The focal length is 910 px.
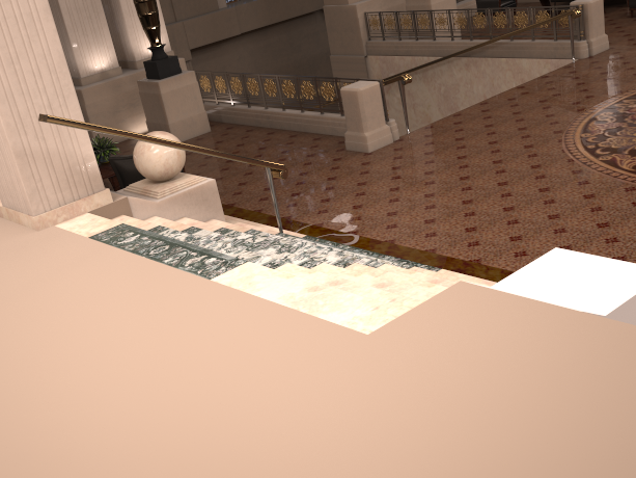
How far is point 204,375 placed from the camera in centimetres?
488

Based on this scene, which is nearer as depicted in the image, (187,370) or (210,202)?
(187,370)

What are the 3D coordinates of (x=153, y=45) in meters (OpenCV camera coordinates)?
(-2.48, -2.89, 14.13)

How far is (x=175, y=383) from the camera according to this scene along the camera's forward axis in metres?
4.85

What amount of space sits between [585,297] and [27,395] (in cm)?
320

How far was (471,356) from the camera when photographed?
4.52 metres

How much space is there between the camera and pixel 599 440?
3686 millimetres

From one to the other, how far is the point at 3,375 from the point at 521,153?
22.8 ft

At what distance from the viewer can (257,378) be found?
4731 millimetres

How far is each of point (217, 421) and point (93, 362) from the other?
1.22m

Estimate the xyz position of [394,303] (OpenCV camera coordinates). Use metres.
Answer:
(0.47, 0.40, 5.59)

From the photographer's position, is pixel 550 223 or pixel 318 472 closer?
pixel 318 472

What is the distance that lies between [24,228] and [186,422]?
4.24 metres

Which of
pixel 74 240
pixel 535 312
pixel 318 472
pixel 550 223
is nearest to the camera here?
pixel 318 472

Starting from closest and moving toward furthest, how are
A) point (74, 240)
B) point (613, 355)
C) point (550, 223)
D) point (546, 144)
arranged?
point (613, 355) < point (74, 240) < point (550, 223) < point (546, 144)

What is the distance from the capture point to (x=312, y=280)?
20.3 feet

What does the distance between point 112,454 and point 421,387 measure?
1.51 metres

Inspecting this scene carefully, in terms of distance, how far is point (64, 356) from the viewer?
5435 mm

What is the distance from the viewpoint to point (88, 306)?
6.12 m

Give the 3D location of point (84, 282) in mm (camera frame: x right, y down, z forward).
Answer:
(-1665, 312, 6558)

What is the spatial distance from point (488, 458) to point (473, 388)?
0.57 meters

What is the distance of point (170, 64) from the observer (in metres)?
14.2

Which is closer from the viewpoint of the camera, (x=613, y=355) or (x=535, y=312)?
(x=613, y=355)
